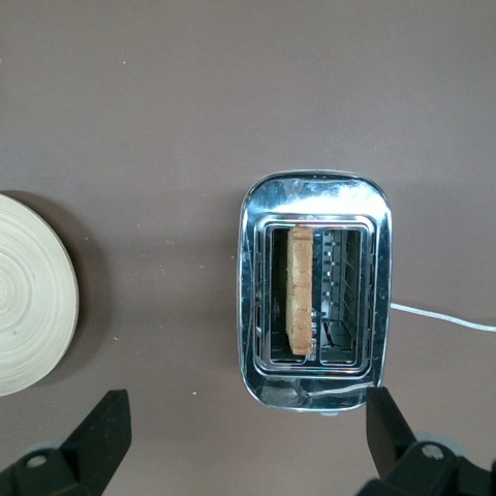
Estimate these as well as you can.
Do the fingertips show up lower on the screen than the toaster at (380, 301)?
yes
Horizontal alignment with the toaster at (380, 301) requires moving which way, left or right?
right
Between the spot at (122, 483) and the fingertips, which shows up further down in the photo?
the spot at (122, 483)
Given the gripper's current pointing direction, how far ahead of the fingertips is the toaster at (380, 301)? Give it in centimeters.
23.7
